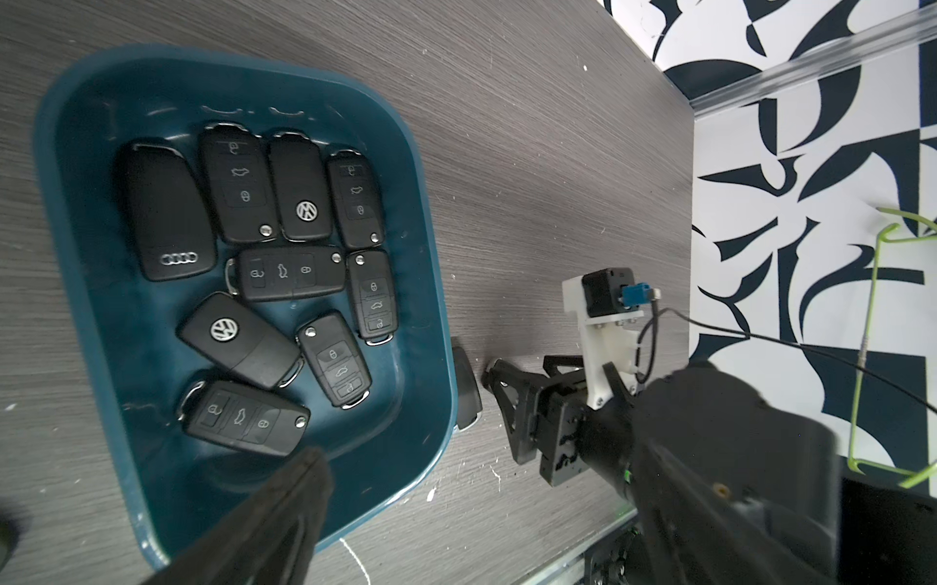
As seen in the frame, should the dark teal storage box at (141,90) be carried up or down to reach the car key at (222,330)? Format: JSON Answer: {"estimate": "down"}
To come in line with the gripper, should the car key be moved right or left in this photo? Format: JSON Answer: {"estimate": "right"}
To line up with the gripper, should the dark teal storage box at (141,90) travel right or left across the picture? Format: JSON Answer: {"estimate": "right"}
